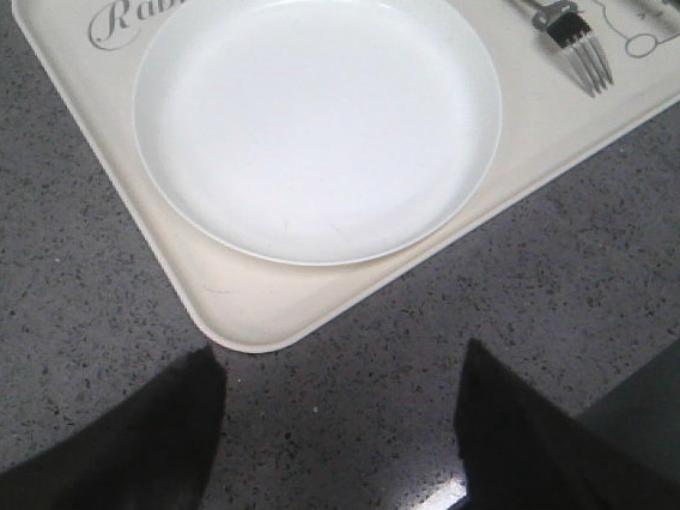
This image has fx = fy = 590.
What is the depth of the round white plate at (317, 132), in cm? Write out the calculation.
Actual span ≈ 18.1 cm
Edge pixels: (135, 132), (498, 132)
Span in the image = 498 - 135 = 363 px
Depth = focal length · actual span / span in the image = 590 · 18.1 / 363 = 29.4 cm
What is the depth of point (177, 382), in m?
0.10
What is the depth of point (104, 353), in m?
0.27
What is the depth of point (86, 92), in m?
0.32
